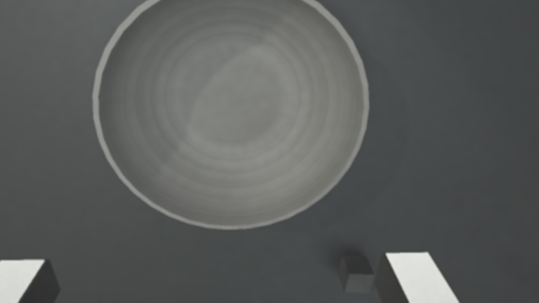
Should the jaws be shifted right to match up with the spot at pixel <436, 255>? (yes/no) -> Yes
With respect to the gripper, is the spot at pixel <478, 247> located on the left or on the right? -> Right
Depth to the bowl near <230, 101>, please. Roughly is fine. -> 236 millimeters
